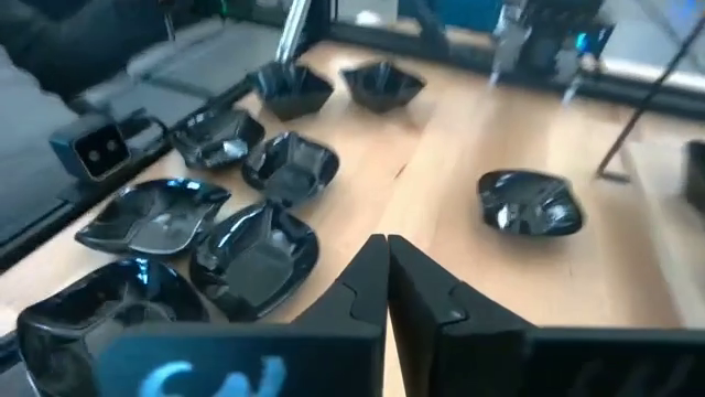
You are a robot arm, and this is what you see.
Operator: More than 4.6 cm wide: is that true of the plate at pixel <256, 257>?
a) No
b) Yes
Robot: b) Yes
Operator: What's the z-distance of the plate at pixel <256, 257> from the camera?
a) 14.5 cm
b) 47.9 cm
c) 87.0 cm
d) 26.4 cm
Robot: d) 26.4 cm
